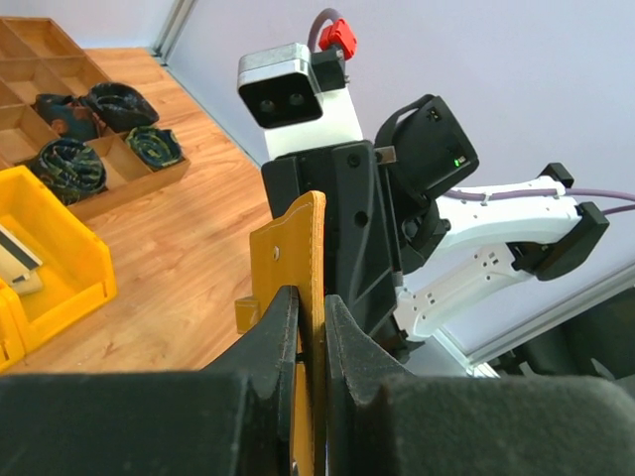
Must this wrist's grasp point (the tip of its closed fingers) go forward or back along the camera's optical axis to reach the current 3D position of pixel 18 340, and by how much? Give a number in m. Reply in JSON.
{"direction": "forward", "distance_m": 0.263}

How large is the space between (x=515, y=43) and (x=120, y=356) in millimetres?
785

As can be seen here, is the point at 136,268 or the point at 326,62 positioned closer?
the point at 326,62

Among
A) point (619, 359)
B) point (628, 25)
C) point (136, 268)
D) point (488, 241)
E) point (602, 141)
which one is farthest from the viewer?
point (619, 359)

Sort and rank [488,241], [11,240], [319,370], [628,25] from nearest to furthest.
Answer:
[319,370] < [488,241] < [11,240] < [628,25]

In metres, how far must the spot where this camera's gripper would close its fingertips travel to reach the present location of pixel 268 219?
0.712

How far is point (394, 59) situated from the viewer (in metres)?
0.827

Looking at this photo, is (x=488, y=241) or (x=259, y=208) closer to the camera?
(x=488, y=241)

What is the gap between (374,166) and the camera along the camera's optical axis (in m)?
0.234

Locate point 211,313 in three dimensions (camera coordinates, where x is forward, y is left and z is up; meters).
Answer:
(0.629, 0.156, -0.112)

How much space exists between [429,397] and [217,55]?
41.84 inches

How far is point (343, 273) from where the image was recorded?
22.1 cm

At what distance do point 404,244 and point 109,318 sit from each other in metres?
0.387

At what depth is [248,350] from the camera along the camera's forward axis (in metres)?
0.090

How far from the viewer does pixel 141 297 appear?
573 mm

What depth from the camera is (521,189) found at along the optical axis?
451mm

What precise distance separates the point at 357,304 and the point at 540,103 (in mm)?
703

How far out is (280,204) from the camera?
24.8cm

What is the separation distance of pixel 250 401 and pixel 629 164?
897mm

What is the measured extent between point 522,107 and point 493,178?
13.8cm

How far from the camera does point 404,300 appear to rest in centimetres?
65.0

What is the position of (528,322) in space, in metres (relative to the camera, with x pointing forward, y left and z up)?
(0.909, -0.450, -0.181)

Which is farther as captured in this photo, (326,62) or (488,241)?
(488,241)

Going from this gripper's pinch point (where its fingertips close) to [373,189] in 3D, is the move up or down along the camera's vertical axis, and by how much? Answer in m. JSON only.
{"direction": "up", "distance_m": 0.046}

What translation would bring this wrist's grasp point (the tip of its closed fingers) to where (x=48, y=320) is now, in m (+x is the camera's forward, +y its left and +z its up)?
(0.291, 0.279, -0.066)

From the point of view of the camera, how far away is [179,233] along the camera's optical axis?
0.684 m

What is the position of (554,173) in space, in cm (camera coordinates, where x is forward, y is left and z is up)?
(48.3, -26.8, 7.3)
